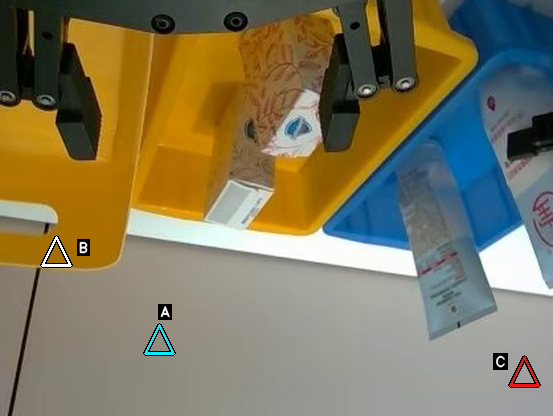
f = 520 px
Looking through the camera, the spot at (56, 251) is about 40.1 cm away.
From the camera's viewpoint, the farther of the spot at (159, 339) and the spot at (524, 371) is the spot at (524, 371).
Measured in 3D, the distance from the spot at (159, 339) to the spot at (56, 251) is 17.9 cm.
